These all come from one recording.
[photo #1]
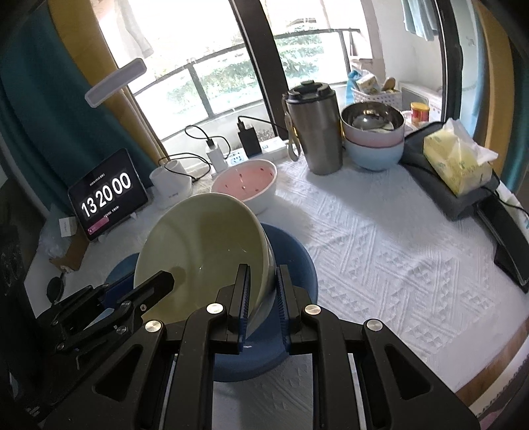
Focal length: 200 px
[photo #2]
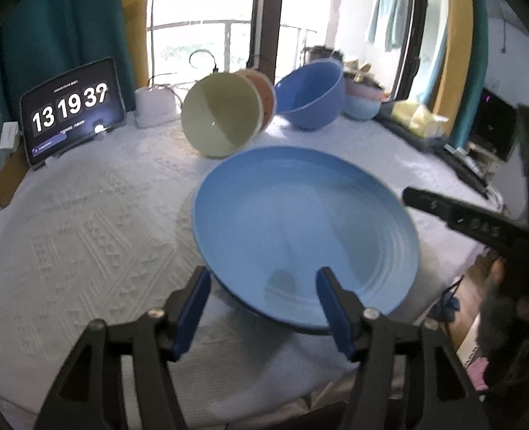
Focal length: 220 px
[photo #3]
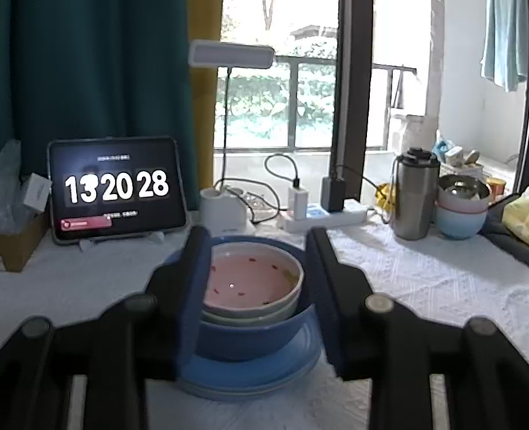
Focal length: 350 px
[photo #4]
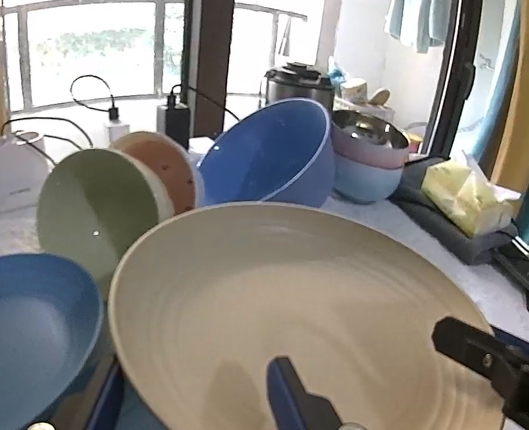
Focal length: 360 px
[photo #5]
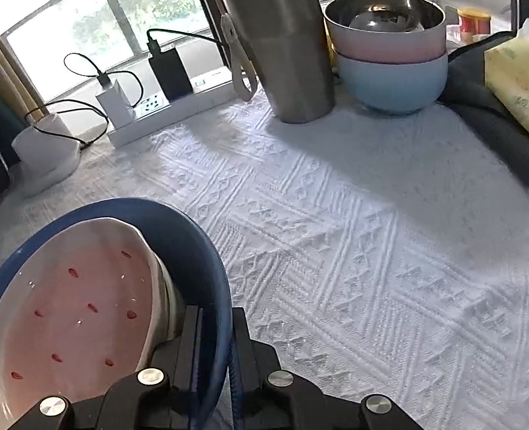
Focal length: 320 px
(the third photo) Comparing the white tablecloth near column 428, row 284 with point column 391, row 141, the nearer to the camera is the white tablecloth near column 428, row 284.
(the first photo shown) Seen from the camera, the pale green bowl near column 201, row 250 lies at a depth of 164 millimetres.
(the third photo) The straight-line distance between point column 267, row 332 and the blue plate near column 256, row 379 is 68 millimetres.
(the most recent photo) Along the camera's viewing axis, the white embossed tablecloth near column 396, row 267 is 182 millimetres out.
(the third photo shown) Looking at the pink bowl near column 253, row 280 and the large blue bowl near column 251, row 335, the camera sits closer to the large blue bowl.
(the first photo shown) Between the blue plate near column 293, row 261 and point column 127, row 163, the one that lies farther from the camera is point column 127, row 163.
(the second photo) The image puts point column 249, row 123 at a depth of 270 millimetres.
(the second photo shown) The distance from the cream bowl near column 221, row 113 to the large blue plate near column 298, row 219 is 220 millimetres.
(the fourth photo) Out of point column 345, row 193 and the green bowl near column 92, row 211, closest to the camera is the green bowl near column 92, row 211.
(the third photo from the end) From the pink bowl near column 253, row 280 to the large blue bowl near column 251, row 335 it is 97 millimetres.
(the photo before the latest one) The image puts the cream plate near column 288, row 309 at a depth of 192 millimetres.
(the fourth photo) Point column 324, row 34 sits 2090 millimetres from the camera.
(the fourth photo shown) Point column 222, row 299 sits 179 millimetres from the camera.
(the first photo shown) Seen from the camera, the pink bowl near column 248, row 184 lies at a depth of 383 millimetres.
